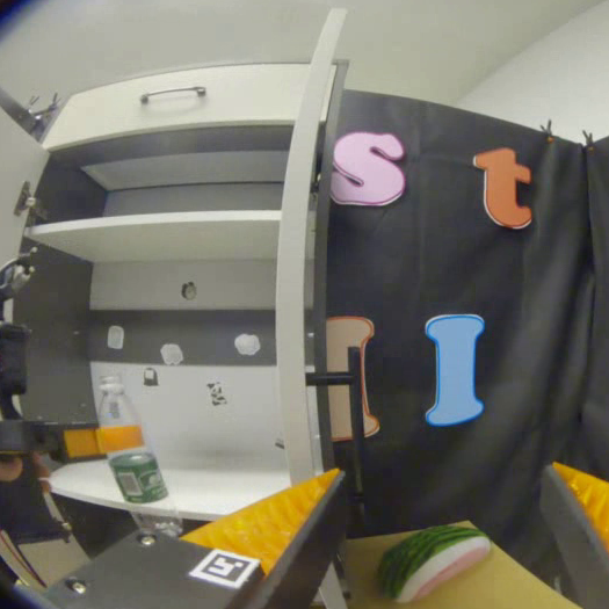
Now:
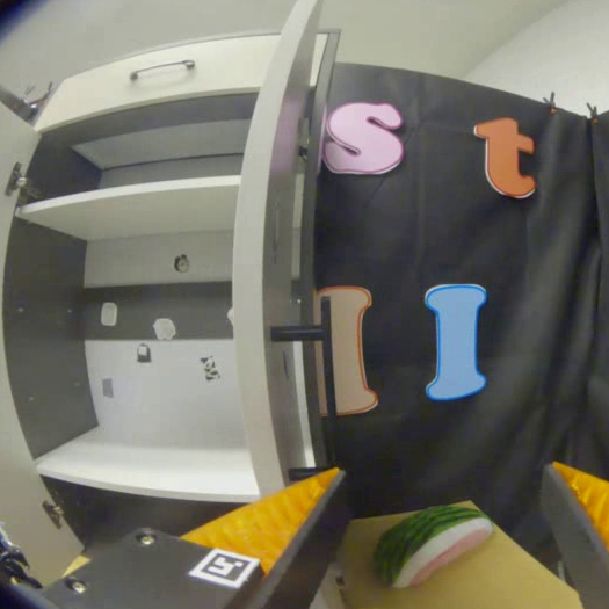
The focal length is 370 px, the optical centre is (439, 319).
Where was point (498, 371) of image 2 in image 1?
[495, 398]
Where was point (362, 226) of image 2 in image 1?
[364, 257]
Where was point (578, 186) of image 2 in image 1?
[573, 215]
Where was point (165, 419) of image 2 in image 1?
[172, 441]
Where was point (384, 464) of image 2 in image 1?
[386, 486]
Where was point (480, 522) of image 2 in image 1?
[479, 541]
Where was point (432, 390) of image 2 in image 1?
[431, 416]
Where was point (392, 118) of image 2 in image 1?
[394, 149]
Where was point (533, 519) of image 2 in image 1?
[529, 534]
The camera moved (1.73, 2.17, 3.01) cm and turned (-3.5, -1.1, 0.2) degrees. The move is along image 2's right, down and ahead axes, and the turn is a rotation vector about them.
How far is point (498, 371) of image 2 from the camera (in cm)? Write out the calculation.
Match in image 1: (495, 398)
Lens distortion: too large to triangulate
Estimated depth ≈ 93.7 cm
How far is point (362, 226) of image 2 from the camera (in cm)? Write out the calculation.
Match in image 1: (364, 257)
Lens distortion: too large to triangulate
Estimated depth ≈ 78.7 cm
